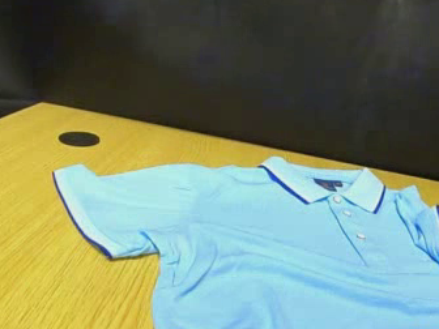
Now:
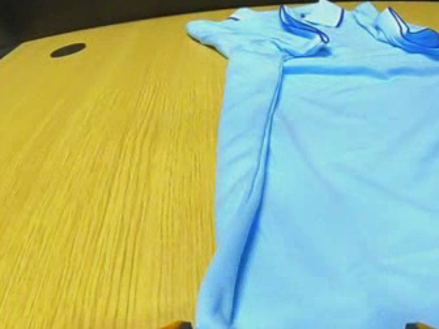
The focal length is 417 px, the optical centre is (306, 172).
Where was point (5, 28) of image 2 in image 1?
[28, 79]
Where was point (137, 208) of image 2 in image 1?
out of view
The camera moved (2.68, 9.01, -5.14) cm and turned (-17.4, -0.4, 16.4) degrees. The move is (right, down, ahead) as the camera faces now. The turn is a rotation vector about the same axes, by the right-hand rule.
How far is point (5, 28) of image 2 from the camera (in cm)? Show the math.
Match in image 1: (28, 79)
Lens distortion: too large to triangulate
Depth ≈ 52.7 cm
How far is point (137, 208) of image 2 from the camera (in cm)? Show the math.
Match in image 1: out of view, so can't triangulate
Depth ≈ 22.6 cm
